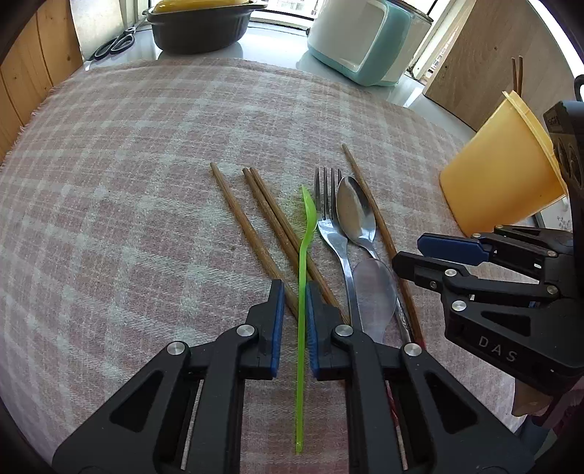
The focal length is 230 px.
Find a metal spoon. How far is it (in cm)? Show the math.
Position in the image: (356, 215)
Edges: (346, 177), (363, 248)
Apparent span = √((363 − 346)² + (248 − 177)²) = 73 px
Actual span ≈ 5.3 cm
Depth = focal length × actual span / apparent span = 230 × 5.3 / 73 = 16.7 cm
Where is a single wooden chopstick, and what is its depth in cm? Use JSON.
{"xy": [245, 226], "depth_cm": 14.1}
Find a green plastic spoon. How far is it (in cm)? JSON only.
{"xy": [308, 233], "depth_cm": 14.5}
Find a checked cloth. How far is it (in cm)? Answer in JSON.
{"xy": [145, 164], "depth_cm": 14.3}
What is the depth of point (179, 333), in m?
0.11
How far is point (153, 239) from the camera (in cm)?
12.5
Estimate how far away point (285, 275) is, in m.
0.14
